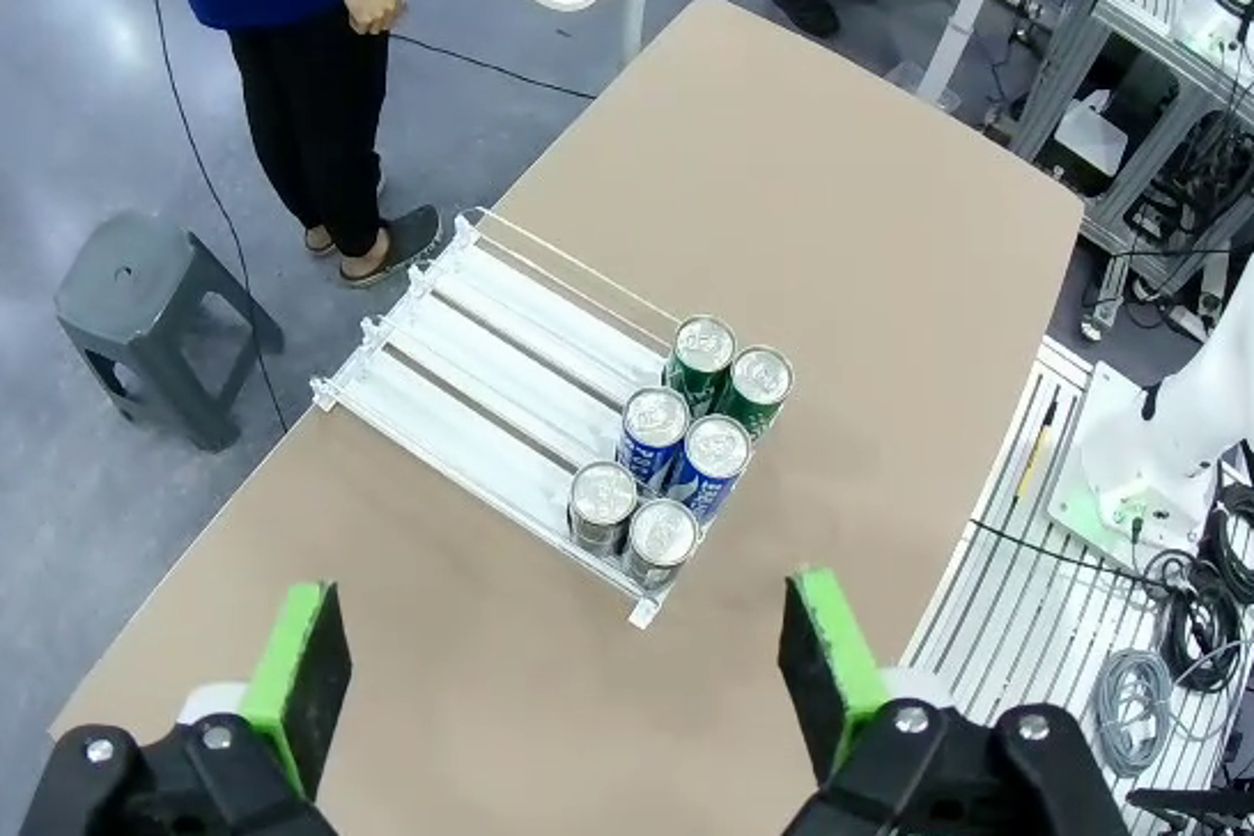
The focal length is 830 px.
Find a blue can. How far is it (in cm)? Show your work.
Location: (658, 414)
Opposite edges: (623, 430), (680, 446)
Size in the image = sqrt((680 - 623)**2 + (446 - 430)**2) = 59 px
Actual size ~ 4.6 cm
Depth = focal length * actual size / size in the image = 830 * 4.6 / 59 = 64.7 cm
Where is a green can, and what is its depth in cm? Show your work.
Location: (759, 384)
Opposite edges: (731, 371), (780, 404)
Size in the image = sqrt((780 - 731)**2 + (404 - 371)**2) = 59 px
Actual size ~ 4.8 cm
Depth = focal length * actual size / size in the image = 830 * 4.8 / 59 = 67.5 cm
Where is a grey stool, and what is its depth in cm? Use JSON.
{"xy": [141, 276], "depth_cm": 138.5}
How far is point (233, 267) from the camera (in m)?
1.90
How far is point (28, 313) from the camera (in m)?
1.83
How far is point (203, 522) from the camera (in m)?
1.61
